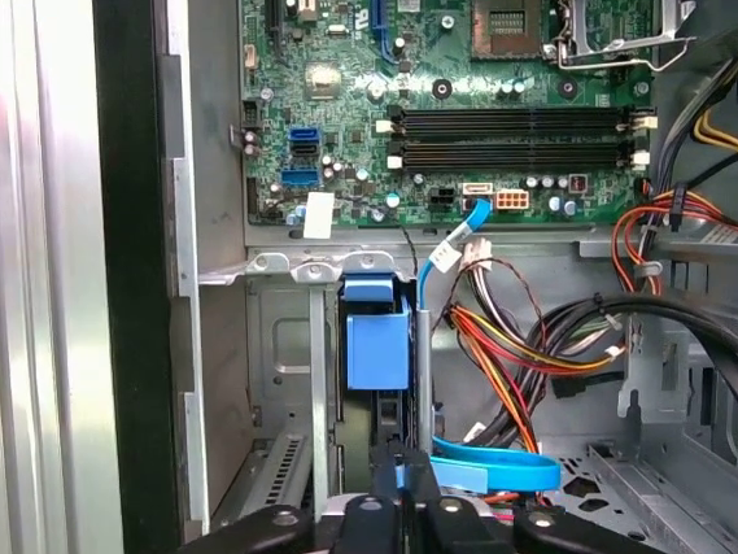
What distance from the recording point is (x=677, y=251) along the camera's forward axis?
10.79 inches

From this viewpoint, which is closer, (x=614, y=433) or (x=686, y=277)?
(x=686, y=277)

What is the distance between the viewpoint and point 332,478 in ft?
0.613

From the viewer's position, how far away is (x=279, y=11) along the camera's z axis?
300 millimetres

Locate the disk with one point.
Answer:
(378, 336)

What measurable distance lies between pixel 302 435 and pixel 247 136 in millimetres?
189

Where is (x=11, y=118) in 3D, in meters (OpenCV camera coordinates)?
(-0.234, -0.103, 0.330)

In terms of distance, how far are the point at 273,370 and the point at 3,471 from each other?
7.99 inches

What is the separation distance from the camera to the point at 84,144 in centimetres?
33.1

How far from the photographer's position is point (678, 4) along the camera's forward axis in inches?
10.83

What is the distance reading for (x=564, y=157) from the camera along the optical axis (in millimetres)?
302

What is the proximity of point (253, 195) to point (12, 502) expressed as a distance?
0.275m

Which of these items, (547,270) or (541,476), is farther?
(547,270)

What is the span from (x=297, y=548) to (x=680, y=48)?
12.47 inches

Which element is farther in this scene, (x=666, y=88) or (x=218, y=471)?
(x=666, y=88)

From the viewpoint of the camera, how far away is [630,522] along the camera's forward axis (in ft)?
0.838

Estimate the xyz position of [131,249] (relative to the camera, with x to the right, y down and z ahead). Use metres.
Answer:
(-0.074, -0.009, 0.159)

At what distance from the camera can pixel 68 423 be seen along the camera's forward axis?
0.347 metres
